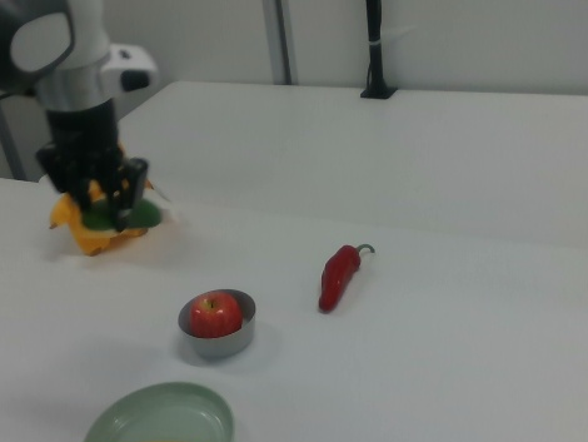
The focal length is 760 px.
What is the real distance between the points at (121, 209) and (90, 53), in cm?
20.3
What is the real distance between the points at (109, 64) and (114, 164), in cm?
11.8
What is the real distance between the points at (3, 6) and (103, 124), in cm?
18.8
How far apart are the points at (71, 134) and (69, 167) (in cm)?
6.6
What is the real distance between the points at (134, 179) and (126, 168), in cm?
1.7
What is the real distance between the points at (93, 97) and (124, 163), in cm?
9.3
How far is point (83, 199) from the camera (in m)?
0.928
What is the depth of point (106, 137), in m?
0.843
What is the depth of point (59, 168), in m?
0.915
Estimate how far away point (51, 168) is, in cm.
90.4
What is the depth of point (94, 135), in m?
0.831
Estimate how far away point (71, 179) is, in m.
0.896
